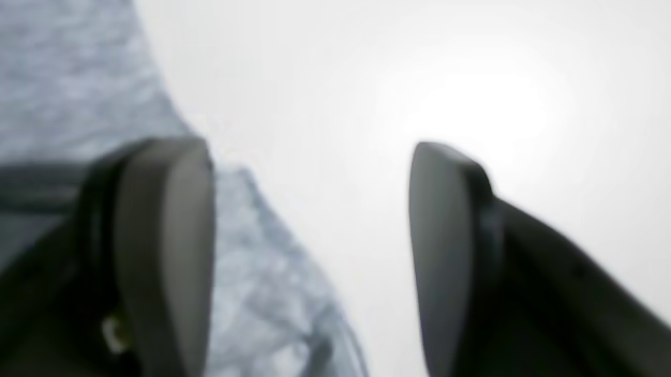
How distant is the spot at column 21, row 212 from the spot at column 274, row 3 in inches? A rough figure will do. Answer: 4
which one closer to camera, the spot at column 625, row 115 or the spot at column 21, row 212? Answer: spot at column 21, row 212
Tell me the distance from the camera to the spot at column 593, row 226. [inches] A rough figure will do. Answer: 9
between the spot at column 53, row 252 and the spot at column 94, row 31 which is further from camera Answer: spot at column 94, row 31
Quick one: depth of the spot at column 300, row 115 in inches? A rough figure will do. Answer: 7
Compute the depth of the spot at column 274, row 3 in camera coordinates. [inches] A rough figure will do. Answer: 7
